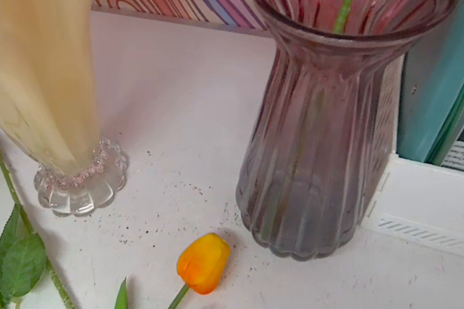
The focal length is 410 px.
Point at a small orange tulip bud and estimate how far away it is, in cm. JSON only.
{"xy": [205, 256], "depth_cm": 32.3}
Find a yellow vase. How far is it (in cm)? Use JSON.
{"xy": [2, 25], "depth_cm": 21.6}
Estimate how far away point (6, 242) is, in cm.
37.3
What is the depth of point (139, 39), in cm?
55.5
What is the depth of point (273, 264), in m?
0.345
